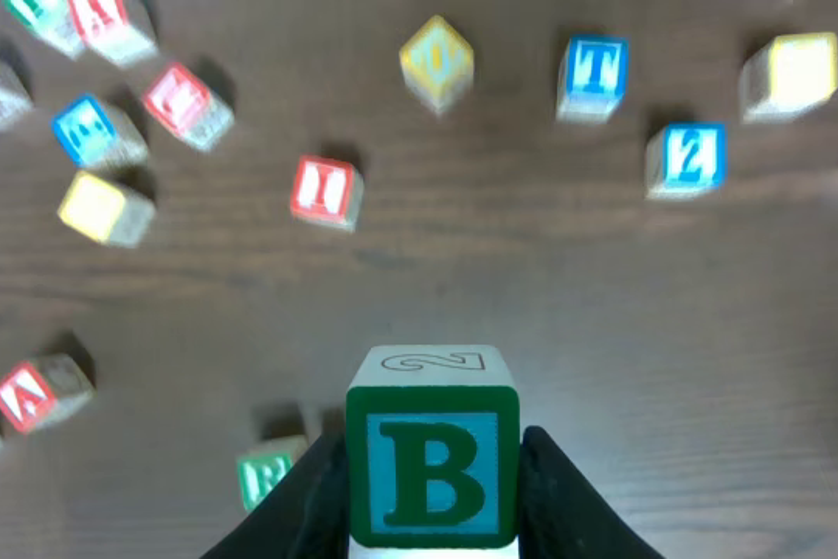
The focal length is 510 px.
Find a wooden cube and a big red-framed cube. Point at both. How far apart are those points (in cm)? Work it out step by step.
Wooden cube: at (432, 406), depth ~ 7.7 cm
Big red-framed cube: at (325, 202), depth ~ 26.9 cm
Offset in the image plane ~ 8.1 cm
Depth offset = 26.9 - 7.7 = 19.2 cm
Distance = sqrt(offset in the image plane**2 + depth offset**2) = sqrt(8.1**2 + 19.2**2) = 20.8 cm
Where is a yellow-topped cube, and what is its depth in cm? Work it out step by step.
Location: (104, 210)
Opposite edges: (93, 237), (119, 185)
Apparent size = sqrt((119 - 93)**2 + (237 - 185)**2) = 58 px
True size ~ 3.3 cm
Distance from the camera = focal length * true size / apparent size = 510 * 3.3 / 58 = 29.0 cm
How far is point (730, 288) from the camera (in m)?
0.281
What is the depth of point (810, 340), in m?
0.277
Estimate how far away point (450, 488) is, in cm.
7.7
